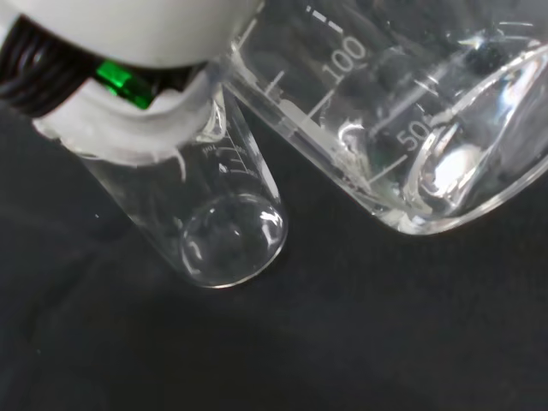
[request] closer to camera: point 32,375 or point 298,366? Answer in JSON.
[reply] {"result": "point 298,366"}
[request] closer to camera: point 163,330 or point 515,345? Answer in JSON.
[reply] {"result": "point 515,345"}
[request] closer to camera: point 528,231 or point 220,237? Answer in JSON.
[reply] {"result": "point 528,231"}
[request] Point 286,308: more than 0.09 metres from the lens or not? Answer in JSON.
[reply] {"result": true}
